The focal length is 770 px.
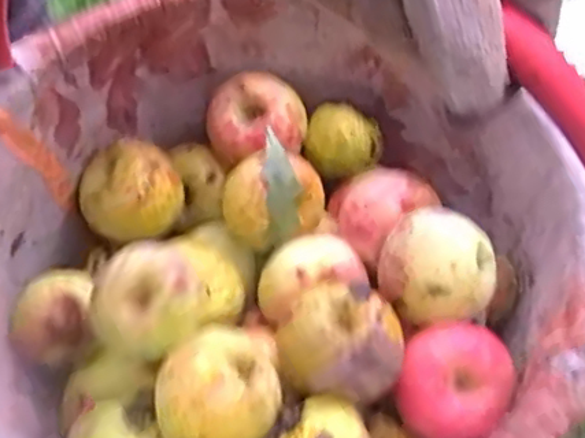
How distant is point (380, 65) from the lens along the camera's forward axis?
56.4 centimetres

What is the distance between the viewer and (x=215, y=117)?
56.4cm

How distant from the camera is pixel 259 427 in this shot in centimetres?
39.6

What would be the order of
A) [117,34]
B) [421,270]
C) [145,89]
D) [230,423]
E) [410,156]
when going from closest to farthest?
[230,423] < [421,270] < [117,34] < [145,89] < [410,156]

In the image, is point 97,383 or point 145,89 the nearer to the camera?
point 97,383

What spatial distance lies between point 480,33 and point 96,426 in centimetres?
29.0

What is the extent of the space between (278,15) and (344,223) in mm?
154

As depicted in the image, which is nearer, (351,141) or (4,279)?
(4,279)

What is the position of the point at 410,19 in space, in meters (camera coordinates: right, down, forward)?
(0.039, -0.065, 0.250)

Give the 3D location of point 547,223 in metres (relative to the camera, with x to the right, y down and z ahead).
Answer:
(0.162, 0.003, 0.481)

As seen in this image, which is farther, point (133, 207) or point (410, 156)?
point (410, 156)

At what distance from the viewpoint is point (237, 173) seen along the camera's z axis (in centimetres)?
52.2

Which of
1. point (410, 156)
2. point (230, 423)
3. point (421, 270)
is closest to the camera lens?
point (230, 423)

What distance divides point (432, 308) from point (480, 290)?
0.106 feet

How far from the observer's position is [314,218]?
52.6 cm

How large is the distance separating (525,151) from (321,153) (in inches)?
5.93

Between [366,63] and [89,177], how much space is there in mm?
217

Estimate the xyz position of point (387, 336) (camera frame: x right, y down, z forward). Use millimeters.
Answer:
(53, 65, 424)

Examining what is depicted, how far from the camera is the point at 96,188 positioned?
53.5 centimetres

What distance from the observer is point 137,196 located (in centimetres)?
51.7

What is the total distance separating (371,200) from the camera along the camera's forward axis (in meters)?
0.51

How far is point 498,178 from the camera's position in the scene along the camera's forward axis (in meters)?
0.54

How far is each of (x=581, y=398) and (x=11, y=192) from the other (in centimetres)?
34.8
